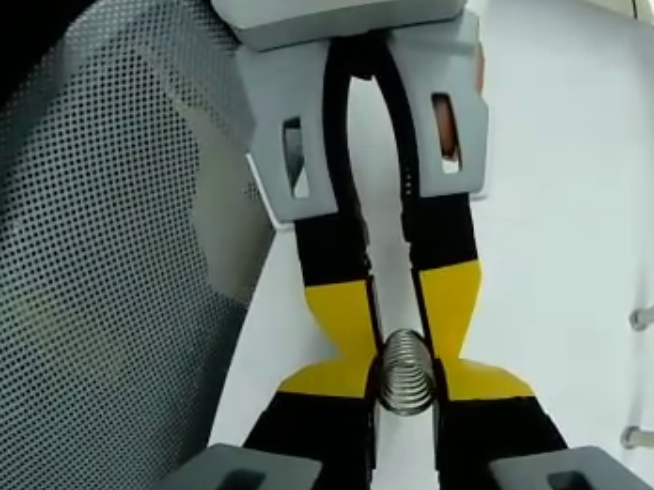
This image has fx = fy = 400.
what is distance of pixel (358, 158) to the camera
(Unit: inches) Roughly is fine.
Judging by eye, pixel (358, 158) is 11 inches from the camera.

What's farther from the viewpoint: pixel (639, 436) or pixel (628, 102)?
Measured from the camera, the farther of pixel (639, 436) and pixel (628, 102) is pixel (628, 102).

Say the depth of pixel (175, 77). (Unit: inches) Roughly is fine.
The estimated depth of pixel (175, 77) from the camera is 8 inches.

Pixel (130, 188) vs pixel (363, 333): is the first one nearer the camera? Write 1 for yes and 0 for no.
0

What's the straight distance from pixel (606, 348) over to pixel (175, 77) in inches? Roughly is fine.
Taking depth into account, pixel (606, 348) and pixel (175, 77) are 12 inches apart.

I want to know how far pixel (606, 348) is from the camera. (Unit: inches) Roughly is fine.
Judging by eye, pixel (606, 348) is 8 inches from the camera.

